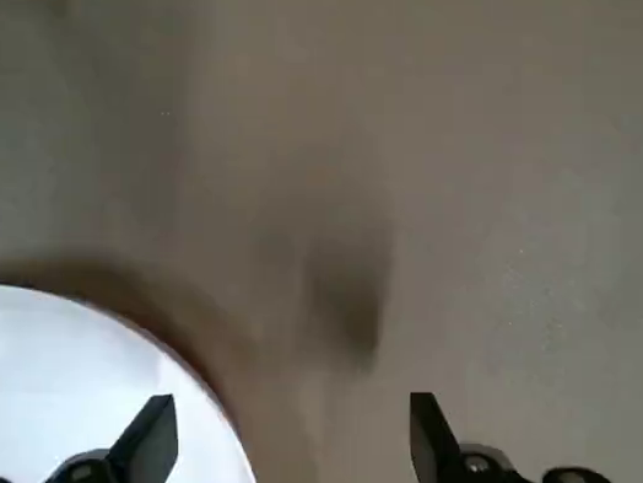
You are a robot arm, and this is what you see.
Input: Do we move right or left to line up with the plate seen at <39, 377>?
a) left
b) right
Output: a)
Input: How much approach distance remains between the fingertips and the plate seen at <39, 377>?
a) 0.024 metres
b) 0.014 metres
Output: a)
